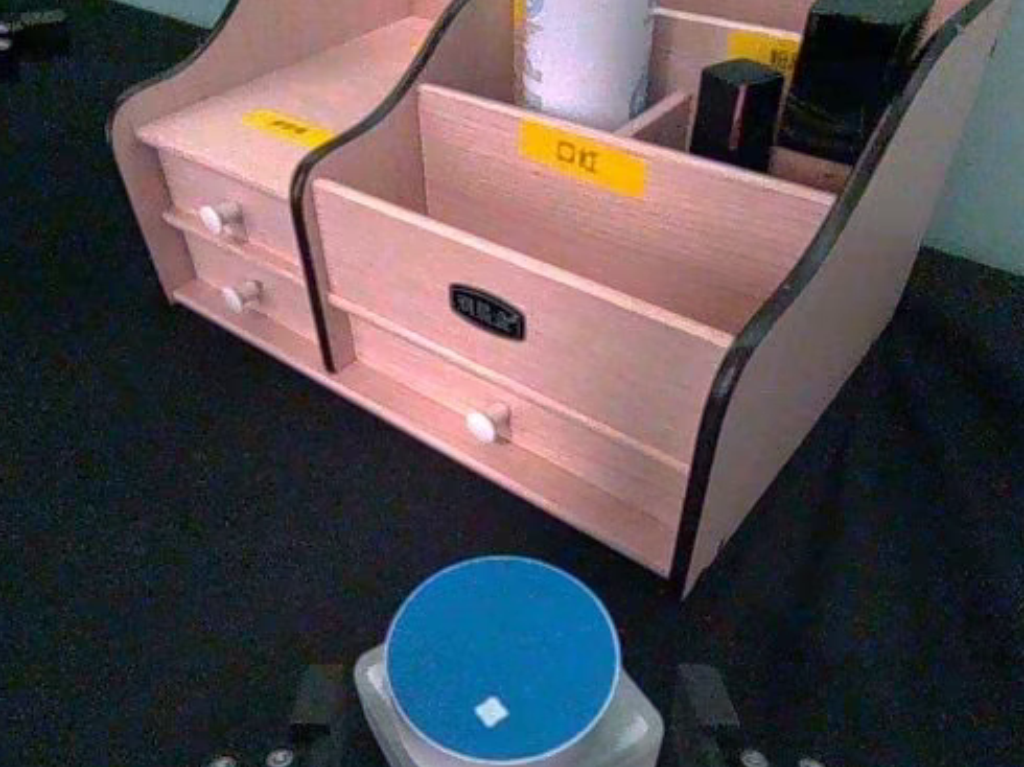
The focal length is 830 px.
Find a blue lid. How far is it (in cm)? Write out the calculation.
Pixel: (502, 655)
Opposite edges: (388, 682), (616, 636)
Span in pixels = √((616 − 388)² + (682 − 636)²) = 233 px
Real span ≈ 5.2 cm
Distance = focal length × real span / span in pixels = 830 × 5.2 / 233 = 18.5 cm
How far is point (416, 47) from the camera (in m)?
0.398
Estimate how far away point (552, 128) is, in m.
0.274
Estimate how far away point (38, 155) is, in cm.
52.2
